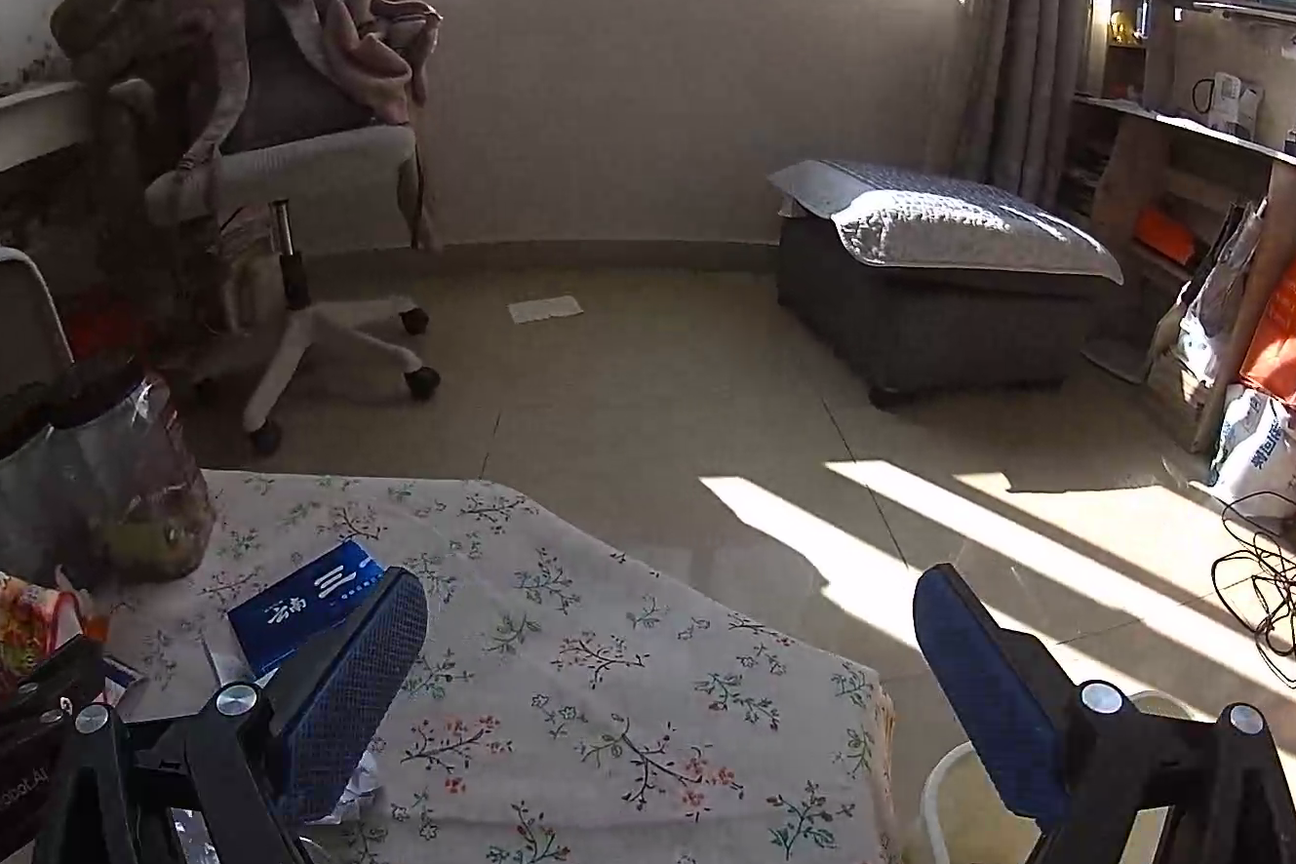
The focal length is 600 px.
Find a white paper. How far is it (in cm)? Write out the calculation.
Location: (539, 308)
Edges: (510, 314), (578, 303)
Apparent span = sqrt((578 - 510)**2 + (314 - 303)**2) = 69 px
Actual span ~ 16.7 cm
Depth = focal length * actual span / apparent span = 600 * 16.7 / 69 = 145.2 cm
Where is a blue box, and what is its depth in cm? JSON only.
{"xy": [312, 599], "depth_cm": 28.4}
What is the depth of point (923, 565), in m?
0.731
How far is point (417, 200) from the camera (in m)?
0.985
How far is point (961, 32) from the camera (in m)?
1.186
